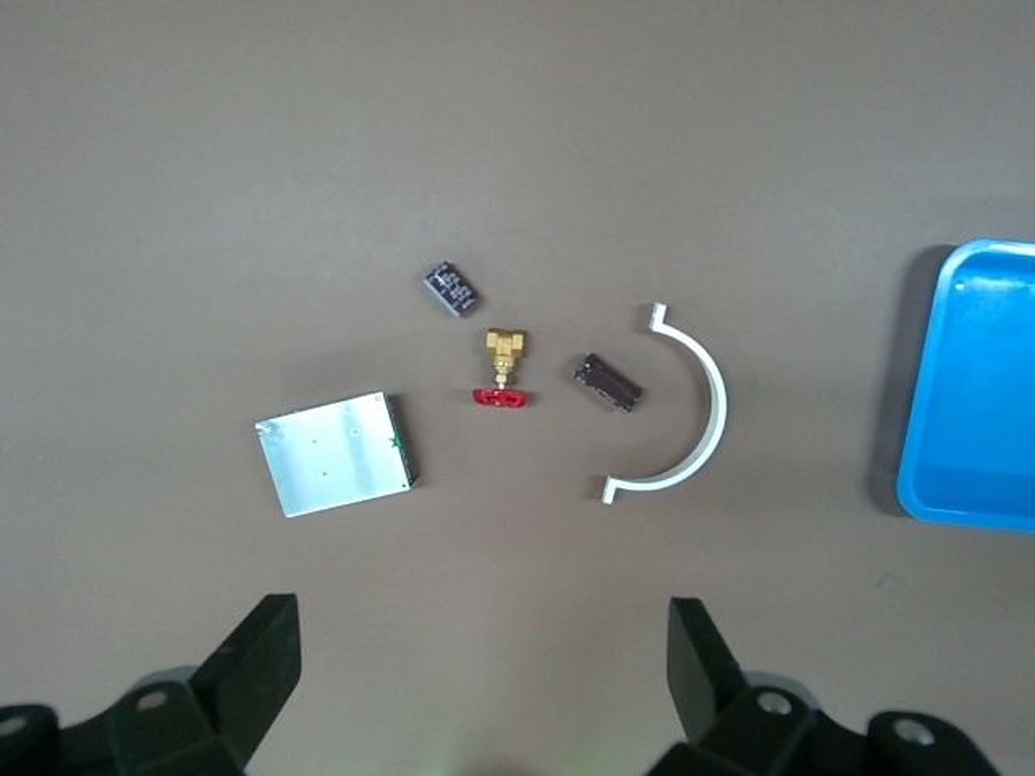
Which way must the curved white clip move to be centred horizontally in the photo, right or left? left
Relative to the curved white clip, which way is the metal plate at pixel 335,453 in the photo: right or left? left
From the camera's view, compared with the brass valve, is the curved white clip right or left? right
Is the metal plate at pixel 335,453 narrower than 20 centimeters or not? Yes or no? yes
